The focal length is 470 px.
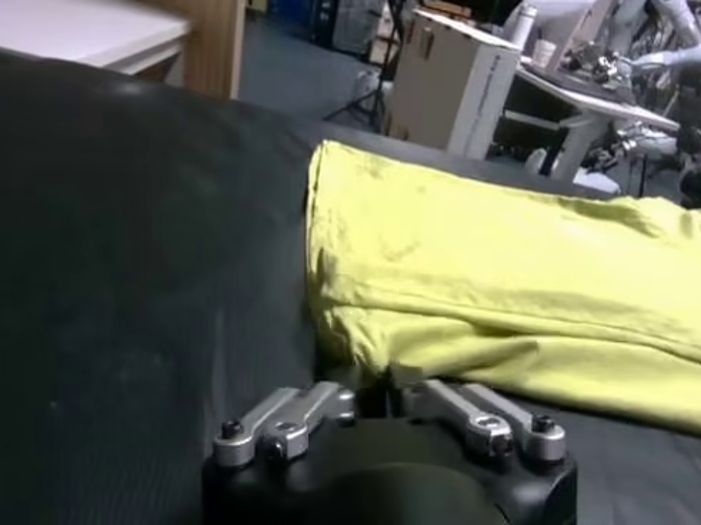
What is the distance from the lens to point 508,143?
369.7cm

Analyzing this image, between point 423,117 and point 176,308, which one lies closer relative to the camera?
point 176,308

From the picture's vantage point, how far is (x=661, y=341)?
0.951 feet

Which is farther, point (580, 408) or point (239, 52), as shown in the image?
point (239, 52)

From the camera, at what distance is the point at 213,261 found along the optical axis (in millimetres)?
286

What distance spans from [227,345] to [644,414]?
0.736 feet

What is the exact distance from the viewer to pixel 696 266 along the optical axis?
0.44 meters

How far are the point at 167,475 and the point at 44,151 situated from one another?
0.952ft

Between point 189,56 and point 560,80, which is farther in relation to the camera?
point 560,80

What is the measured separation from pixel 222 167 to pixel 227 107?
0.16 meters

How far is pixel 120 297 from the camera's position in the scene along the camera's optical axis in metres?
0.24

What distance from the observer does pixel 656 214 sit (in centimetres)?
52.0

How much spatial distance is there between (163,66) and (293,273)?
917 millimetres

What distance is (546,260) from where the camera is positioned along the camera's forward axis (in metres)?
0.38

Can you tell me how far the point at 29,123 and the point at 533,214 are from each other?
17.90 inches

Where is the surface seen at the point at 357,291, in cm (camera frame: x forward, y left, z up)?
(26.6, -0.4, -1.7)

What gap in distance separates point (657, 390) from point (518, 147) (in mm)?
3700

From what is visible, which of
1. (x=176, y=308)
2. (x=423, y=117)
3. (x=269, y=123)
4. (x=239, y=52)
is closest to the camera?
(x=176, y=308)

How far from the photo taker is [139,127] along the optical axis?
1.405 ft

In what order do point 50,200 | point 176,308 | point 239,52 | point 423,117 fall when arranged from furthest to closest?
point 423,117, point 239,52, point 50,200, point 176,308

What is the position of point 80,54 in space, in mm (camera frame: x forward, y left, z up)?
(609, 350, 269)

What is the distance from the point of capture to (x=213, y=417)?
19.7cm

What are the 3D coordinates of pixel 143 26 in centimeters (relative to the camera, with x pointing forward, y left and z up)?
(84.7, 37.4, 42.6)
